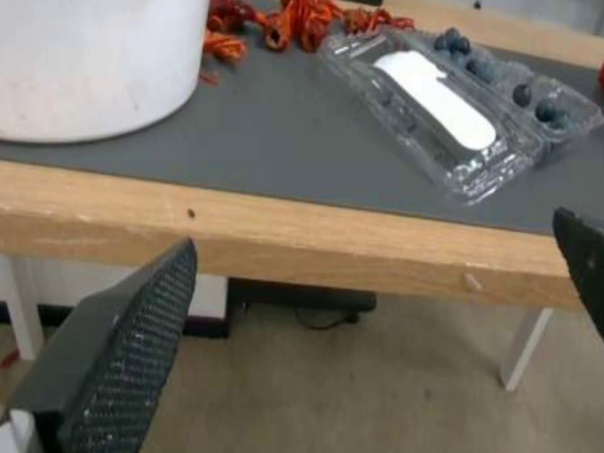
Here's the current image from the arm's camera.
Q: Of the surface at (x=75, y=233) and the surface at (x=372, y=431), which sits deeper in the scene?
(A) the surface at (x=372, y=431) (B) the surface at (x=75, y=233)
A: A
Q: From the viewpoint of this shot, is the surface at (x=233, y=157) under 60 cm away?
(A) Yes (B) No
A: A
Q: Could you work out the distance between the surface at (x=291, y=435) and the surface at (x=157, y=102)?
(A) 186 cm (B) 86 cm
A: B
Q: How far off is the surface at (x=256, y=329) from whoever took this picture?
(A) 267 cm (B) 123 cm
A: B
